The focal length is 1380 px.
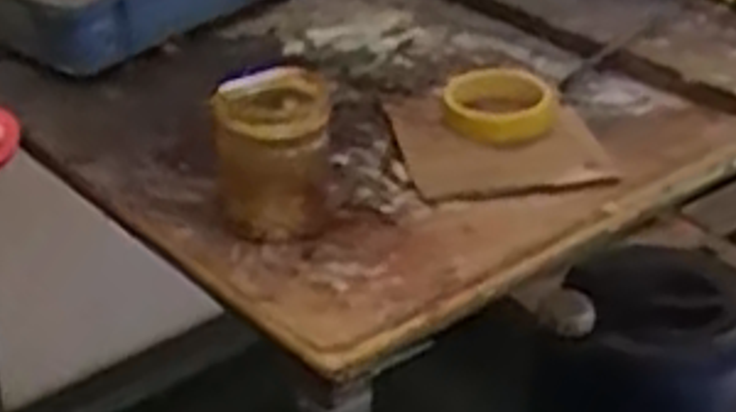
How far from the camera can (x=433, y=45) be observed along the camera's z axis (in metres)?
1.300

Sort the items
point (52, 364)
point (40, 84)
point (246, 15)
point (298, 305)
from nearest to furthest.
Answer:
point (298, 305) → point (40, 84) → point (246, 15) → point (52, 364)

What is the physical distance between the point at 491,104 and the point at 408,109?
72 mm

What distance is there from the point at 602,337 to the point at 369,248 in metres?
0.844

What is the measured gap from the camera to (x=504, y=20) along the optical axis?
4.408 ft

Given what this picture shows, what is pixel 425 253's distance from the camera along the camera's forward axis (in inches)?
39.64

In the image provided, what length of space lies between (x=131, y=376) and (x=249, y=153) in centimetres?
93.2

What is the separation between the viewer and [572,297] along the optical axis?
1.728m

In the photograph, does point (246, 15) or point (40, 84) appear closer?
point (40, 84)

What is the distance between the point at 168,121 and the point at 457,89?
0.248 m

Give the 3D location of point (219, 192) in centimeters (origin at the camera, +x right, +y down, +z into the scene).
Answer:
(-11.3, -1.0, 104.2)

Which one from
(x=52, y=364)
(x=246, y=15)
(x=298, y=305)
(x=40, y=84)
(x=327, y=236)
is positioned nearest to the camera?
(x=298, y=305)

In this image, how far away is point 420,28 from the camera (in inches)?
52.36

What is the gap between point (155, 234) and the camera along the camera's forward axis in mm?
1054

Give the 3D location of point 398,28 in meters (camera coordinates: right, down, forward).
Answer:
(0.030, -0.173, 1.340)

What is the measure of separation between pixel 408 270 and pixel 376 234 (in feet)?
0.210

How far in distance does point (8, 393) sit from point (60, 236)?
227 mm

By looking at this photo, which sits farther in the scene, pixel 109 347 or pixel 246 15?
pixel 109 347

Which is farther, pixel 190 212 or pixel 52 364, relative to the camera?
pixel 52 364

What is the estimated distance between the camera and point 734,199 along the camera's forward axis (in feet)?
8.213

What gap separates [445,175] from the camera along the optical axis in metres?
1.097

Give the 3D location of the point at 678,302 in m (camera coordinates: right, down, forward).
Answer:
(0.383, 0.119, 1.742)

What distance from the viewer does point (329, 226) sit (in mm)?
1047
